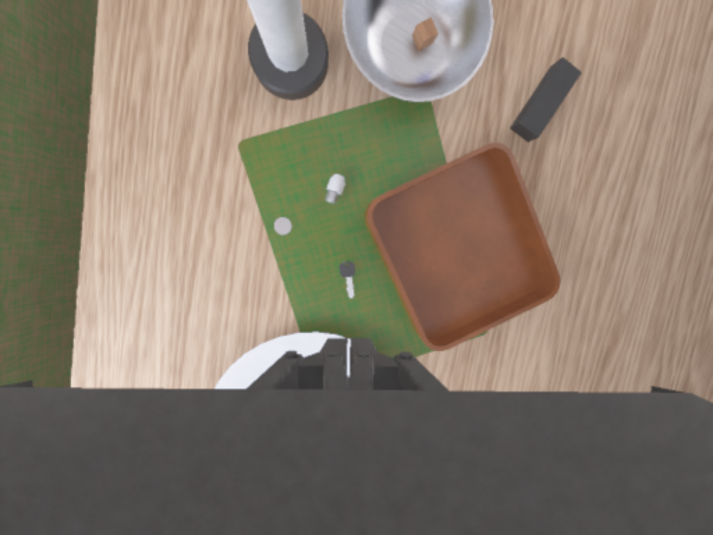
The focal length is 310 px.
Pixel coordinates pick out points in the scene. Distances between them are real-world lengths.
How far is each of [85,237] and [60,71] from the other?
35.3 cm

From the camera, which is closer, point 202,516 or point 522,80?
point 202,516

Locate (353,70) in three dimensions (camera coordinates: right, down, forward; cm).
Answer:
(-0.4, -23.7, 37.4)

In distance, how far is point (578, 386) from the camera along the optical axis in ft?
1.46

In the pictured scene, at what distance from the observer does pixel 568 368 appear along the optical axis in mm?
440

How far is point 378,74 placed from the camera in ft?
1.19

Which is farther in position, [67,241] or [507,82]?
[67,241]

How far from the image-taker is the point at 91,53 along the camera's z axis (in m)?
0.56

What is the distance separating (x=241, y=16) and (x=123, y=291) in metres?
0.36

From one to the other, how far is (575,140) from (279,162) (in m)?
0.38

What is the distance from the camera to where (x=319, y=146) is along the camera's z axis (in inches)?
14.99

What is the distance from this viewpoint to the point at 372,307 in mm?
409

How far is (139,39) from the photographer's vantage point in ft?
1.16

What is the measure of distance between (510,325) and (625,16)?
41.5 centimetres

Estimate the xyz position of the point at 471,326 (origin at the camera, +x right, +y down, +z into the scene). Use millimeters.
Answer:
(150, 77, 405)

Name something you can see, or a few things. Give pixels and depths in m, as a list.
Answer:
- key (348, 275): 0.399 m
- coin (283, 226): 0.387 m
- plug (334, 188): 0.369 m
- bowl (400, 55): 0.371 m
- tray (464, 247): 0.405 m
- block (425, 34): 0.352 m

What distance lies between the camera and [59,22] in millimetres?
495

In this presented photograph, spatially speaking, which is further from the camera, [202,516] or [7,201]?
[7,201]
